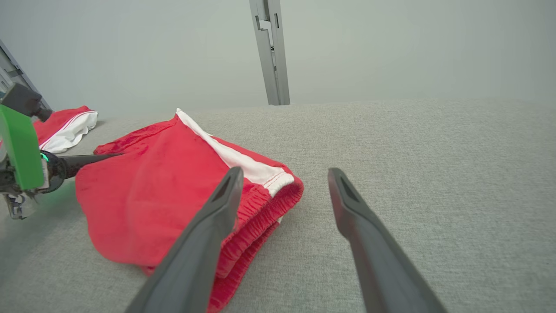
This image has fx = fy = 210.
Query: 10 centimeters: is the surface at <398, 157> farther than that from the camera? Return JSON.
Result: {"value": true}
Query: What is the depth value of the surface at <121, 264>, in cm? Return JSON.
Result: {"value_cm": 18.6}
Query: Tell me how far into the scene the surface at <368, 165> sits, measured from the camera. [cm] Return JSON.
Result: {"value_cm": 23.6}
